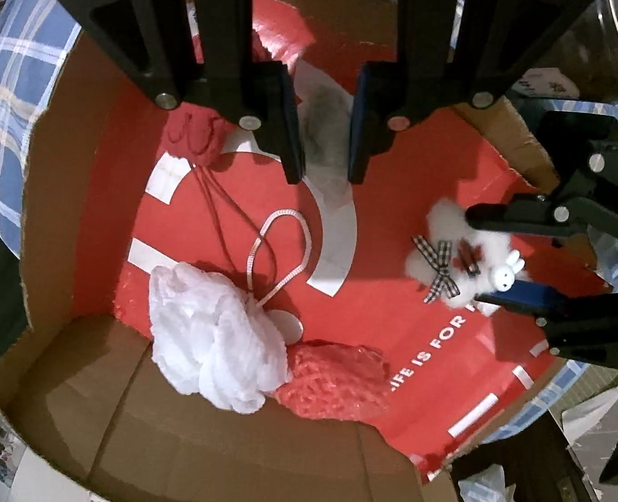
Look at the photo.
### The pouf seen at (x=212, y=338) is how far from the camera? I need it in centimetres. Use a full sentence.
The distance from the camera to the pouf seen at (x=212, y=338) comes out to 12.0 centimetres.

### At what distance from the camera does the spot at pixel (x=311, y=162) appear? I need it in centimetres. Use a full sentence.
Relative to the camera, the spot at pixel (x=311, y=162) sits at a depth of 11.3 centimetres.

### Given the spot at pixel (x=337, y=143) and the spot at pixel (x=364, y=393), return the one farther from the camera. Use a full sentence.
Of the spot at pixel (x=337, y=143) and the spot at pixel (x=364, y=393), the more distant from the viewpoint is the spot at pixel (x=364, y=393).

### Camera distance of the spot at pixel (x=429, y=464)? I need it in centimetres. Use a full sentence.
The depth of the spot at pixel (x=429, y=464) is 19.9 centimetres.

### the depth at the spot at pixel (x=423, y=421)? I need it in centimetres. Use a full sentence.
In this image, the depth of the spot at pixel (x=423, y=421) is roughly 21.6 centimetres.

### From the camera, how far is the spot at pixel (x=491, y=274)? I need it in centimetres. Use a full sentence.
Along the camera's viewing axis, the spot at pixel (x=491, y=274) is 12.0 centimetres out.

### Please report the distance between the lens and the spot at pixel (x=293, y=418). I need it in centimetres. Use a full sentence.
The photo places the spot at pixel (x=293, y=418) at a depth of 21.5 centimetres.

